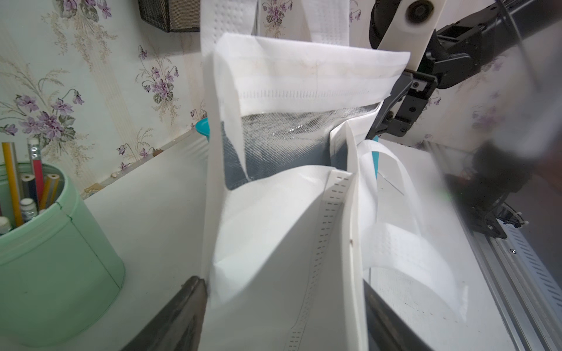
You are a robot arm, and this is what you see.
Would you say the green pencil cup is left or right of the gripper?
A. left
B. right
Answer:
A. left
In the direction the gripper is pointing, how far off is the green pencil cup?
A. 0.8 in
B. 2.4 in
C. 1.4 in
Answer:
B. 2.4 in
